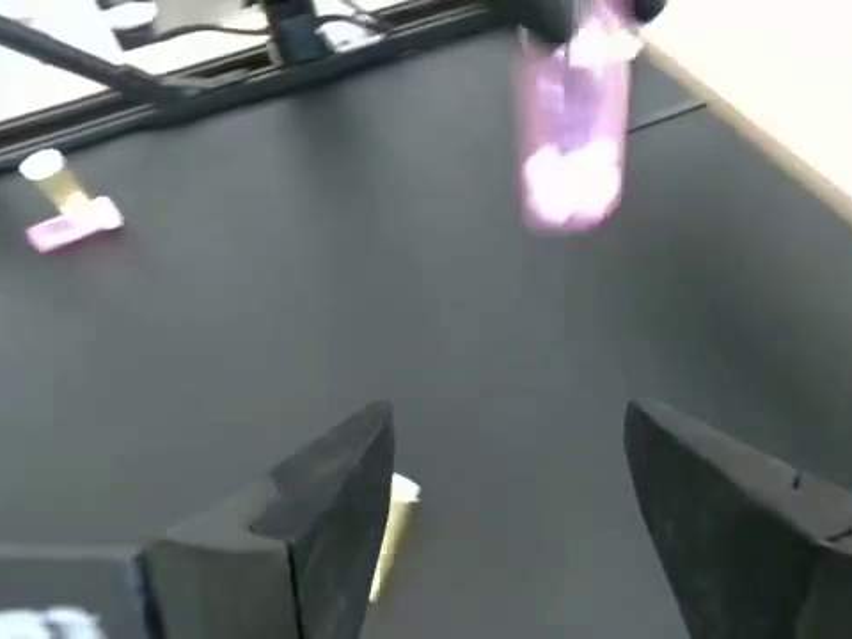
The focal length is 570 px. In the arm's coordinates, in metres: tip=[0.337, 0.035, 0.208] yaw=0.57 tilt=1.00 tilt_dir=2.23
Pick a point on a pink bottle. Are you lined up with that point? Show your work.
Pink bottle: at (575, 77)
Spot straight below the gripper: (530, 618)
Gap right in the picture ≈ 0.019 m
Gap up in the picture ≈ 0.071 m
Picture right, in the arm's axes = (cos(yaw), sin(yaw)) = (cos(0.57), sin(0.57)) = (0.842, 0.540)
Picture up, in the arm's axes = (-sin(yaw), cos(yaw)) = (-0.540, 0.842)
Move = gap right × picture right + gap up × picture up = 0.019 × (0.842, 0.540) + 0.071 × (-0.540, 0.842) = (-0.022, 0.070) m
Goal = tip + move = (0.337, 0.035) + (-0.022, 0.070) = (0.315, 0.105) m
Distance to move = √((-0.022)² + 0.070²) = 0.073 m
Lined up (within 0.02 m)? 0.073 ≥ 0.02, so no
